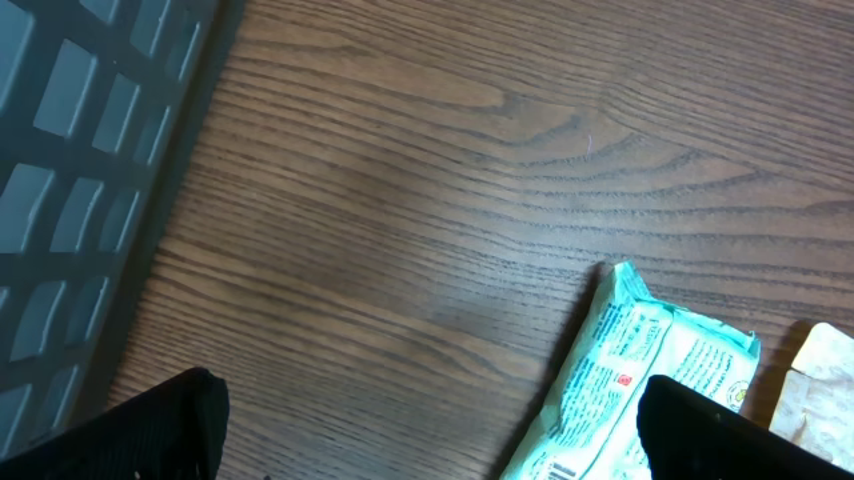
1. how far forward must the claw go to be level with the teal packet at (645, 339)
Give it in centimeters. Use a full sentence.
Depth-wise, along the approach, the teal packet at (645, 339) lies in front of the fingers by 7.4 centimeters.
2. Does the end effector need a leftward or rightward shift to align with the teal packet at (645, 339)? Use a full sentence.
The side of the gripper that the teal packet at (645, 339) is on is the right.
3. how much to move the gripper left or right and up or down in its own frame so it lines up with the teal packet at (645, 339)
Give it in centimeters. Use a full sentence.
To line the gripper up with the teal packet at (645, 339) in its own frame, it should move 9.2 centimeters to the right and 4.5 centimeters down.
